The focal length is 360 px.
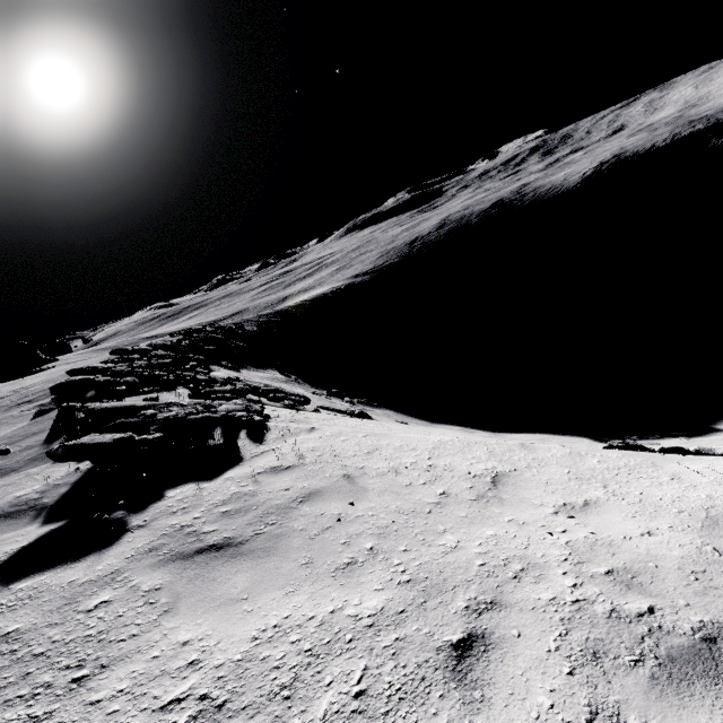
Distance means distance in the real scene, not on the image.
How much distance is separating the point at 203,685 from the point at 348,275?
7787cm

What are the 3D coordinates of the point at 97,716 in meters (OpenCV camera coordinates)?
(-1.57, 2.12, 2.16)

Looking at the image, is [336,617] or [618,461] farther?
[618,461]

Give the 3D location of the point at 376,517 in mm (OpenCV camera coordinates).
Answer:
(180, 1851, 4277)

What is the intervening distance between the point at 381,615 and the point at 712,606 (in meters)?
2.19

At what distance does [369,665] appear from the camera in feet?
7.40

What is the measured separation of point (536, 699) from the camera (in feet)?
6.19

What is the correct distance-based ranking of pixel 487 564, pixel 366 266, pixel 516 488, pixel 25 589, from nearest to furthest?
pixel 487 564, pixel 25 589, pixel 516 488, pixel 366 266

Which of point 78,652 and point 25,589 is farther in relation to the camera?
point 25,589

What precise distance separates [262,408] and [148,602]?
26.6 ft

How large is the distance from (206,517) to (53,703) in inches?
89.3

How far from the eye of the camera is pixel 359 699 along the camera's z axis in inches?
79.9

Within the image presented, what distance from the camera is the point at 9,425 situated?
12.0 m

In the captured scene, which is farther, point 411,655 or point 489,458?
point 489,458

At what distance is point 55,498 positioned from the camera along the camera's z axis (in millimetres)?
6035

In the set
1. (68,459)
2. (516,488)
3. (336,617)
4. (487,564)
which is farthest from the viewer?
(68,459)

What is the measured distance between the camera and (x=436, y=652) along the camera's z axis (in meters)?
2.29

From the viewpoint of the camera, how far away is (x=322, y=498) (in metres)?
4.82

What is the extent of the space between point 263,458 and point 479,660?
4.93 metres

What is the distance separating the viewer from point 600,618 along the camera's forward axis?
238cm

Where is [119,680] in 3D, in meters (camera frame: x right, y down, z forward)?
(-1.62, 2.14, 2.42)

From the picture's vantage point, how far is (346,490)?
4992mm

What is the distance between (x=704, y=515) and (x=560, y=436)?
2229cm
